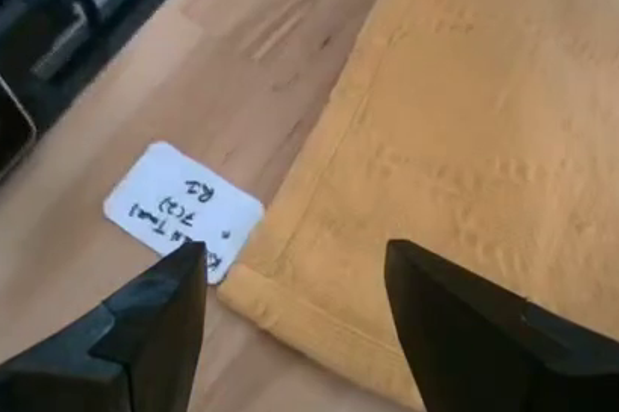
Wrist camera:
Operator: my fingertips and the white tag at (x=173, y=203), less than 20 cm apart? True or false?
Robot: true
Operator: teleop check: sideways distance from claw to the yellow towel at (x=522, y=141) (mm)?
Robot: right by 95
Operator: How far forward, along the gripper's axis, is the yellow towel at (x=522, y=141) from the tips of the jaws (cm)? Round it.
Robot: 9
